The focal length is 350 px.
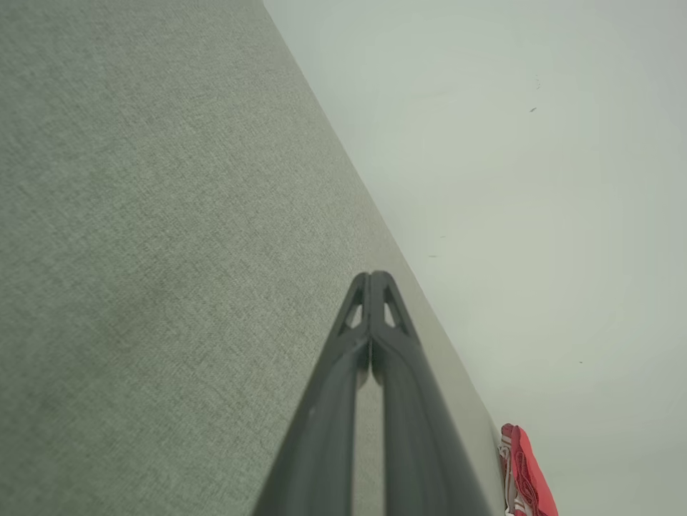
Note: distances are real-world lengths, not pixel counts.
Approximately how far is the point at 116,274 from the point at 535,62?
0.606m

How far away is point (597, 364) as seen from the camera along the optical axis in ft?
2.361

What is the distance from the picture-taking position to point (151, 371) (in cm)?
16.1

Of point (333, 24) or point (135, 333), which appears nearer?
point (135, 333)

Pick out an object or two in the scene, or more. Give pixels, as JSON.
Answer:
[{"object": "garment", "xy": [527, 473]}]

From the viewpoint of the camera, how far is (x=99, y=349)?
147 mm

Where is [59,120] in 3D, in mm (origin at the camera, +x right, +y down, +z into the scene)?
(-132, -64, 167)

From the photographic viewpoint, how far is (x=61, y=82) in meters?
0.175

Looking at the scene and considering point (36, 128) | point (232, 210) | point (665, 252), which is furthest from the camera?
point (665, 252)

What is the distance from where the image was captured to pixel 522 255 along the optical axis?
64.5 centimetres

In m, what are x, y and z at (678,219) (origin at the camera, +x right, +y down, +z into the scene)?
(0.562, -0.066, 0.536)

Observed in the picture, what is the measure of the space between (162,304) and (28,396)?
0.063 m

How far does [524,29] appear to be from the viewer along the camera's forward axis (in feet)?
1.625

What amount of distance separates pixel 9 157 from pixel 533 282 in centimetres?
73.7

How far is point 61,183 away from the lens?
0.157 m

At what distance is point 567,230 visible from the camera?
610 millimetres

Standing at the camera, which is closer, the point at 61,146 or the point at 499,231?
the point at 61,146

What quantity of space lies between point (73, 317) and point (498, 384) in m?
0.847
